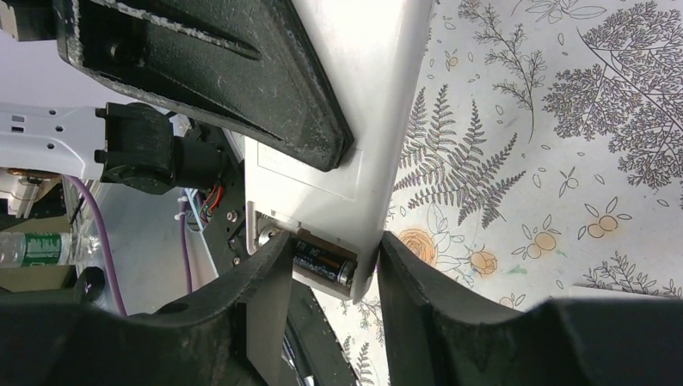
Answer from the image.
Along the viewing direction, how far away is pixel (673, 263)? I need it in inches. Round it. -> The camera's distance to pixel (673, 263) comes out to 8 inches.
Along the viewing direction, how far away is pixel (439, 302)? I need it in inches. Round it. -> The camera's distance to pixel (439, 302) comes out to 3 inches.
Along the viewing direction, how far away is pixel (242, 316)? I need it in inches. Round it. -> The camera's distance to pixel (242, 316) comes out to 3 inches.
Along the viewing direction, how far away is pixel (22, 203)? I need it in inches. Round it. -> The camera's distance to pixel (22, 203) comes out to 45 inches.
